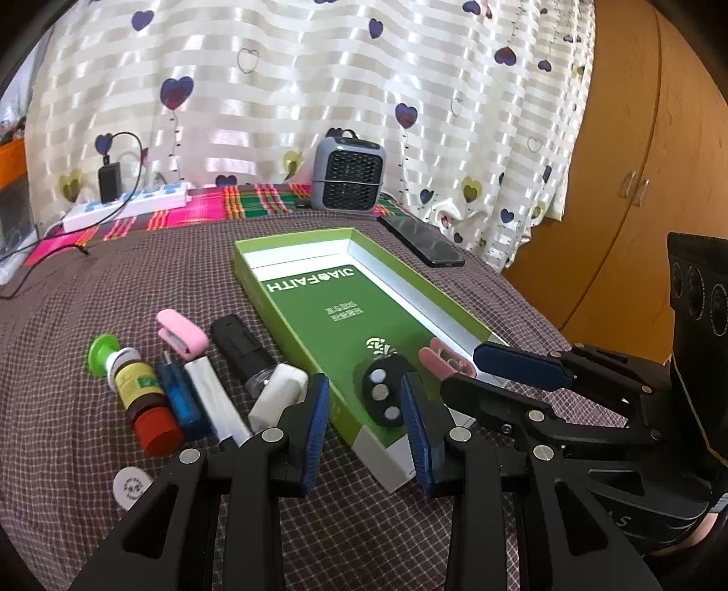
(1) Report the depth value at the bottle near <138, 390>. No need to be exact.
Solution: 12 centimetres.
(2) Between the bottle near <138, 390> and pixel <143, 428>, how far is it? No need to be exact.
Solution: My estimate is 2 centimetres.
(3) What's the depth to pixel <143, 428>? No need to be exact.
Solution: The camera is 11 centimetres from pixel <143, 428>.
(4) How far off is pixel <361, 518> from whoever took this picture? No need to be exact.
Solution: Depth: 12 centimetres.
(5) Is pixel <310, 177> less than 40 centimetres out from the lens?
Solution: no
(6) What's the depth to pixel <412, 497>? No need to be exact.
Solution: Pixel <412, 497> sits about 14 centimetres away.
